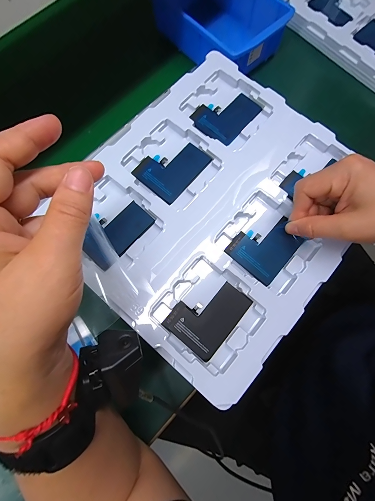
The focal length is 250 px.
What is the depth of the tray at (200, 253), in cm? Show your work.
Edges: (289, 105), (128, 325)
Actual size ≈ 30.6 cm
Size in pixels = √((289 - 128)² + (325 - 105)²) = 273 px
Depth = focal length · actual size / size in pixels = 250 · 30.6 / 273 = 28.0 cm
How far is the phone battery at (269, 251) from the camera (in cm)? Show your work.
Edges: (286, 218), (244, 269)
Actual size ≈ 7.3 cm
Size in pixels = √((286 - 244)² + (269 - 218)²) = 66 px
Depth = focal length · actual size / size in pixels = 250 · 7.3 / 66 = 27.7 cm
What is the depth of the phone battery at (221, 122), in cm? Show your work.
Edges: (243, 94), (204, 135)
Actual size ≈ 7.0 cm
Size in pixels = √((243 - 204)² + (135 - 94)²) = 57 px
Depth = focal length · actual size / size in pixels = 250 · 7.0 / 57 = 30.7 cm
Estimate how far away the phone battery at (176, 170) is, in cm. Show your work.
Edges: (192, 144), (149, 189)
Actual size ≈ 7.2 cm
Size in pixels = √((192 - 149)² + (189 - 144)²) = 62 px
Depth = focal length · actual size / size in pixels = 250 · 7.2 / 62 = 29.0 cm
